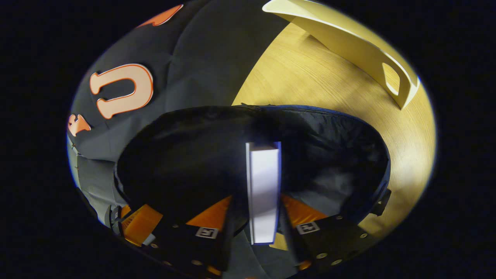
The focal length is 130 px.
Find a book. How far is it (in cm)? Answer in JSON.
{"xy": [263, 190], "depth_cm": 12.1}
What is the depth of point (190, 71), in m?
0.340
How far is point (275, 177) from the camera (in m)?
0.118
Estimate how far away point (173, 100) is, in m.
0.483
